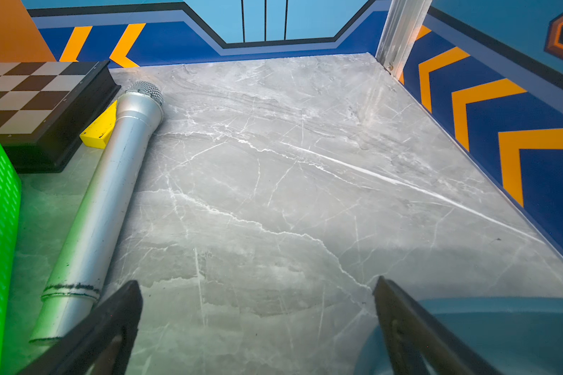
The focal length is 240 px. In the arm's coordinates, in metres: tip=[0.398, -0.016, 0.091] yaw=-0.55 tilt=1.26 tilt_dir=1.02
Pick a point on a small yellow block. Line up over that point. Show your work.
Small yellow block: pixel (98, 129)
Spot straight below the gripper: (262, 339)
Error right in the image ≈ -0.180 m
Error up in the image ≈ 0.176 m
Image right, in the arm's axes = (cos(yaw), sin(yaw)) = (cos(-0.55), sin(-0.55)) = (0.853, -0.523)
Image up, in the arm's axes = (-sin(yaw), cos(yaw)) = (0.523, 0.853)
Move = error right × image right + error up × image up = -0.180 × (0.853, -0.523) + 0.176 × (0.523, 0.853) = (-0.061, 0.244) m
Target = tip + move = (0.398, -0.016) + (-0.061, 0.244) = (0.337, 0.228) m
Length of the move = √((-0.061)² + 0.244²) = 0.252 m
Lined up before moving (within 0.02 m)? 0.252 ≥ 0.02, so no
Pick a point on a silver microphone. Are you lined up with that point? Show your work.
Silver microphone: pixel (103, 199)
Spot straight below the gripper: (262, 339)
Error right in the image ≈ -0.124 m
Error up in the image ≈ 0.079 m
Image right, in the arm's axes = (cos(yaw), sin(yaw)) = (cos(-0.55), sin(-0.55)) = (0.853, -0.523)
Image up, in the arm's axes = (-sin(yaw), cos(yaw)) = (0.523, 0.853)
Move = error right × image right + error up × image up = -0.124 × (0.853, -0.523) + 0.079 × (0.523, 0.853) = (-0.064, 0.132) m
Target = tip + move = (0.398, -0.016) + (-0.064, 0.132) = (0.334, 0.116) m
Length of the move = √((-0.064)² + 0.132²) = 0.147 m
Lined up (within 0.02 m)? 0.147 ≥ 0.02, so no
